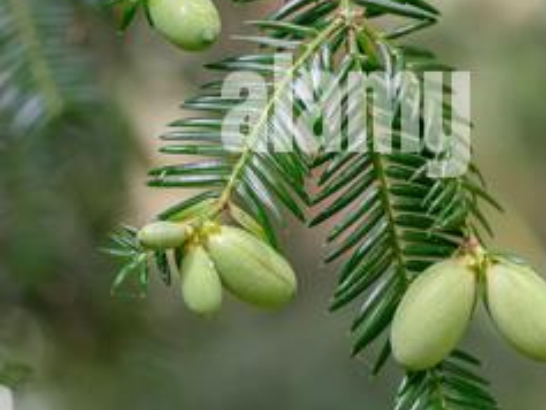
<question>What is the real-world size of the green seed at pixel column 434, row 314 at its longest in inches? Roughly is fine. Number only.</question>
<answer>1</answer>
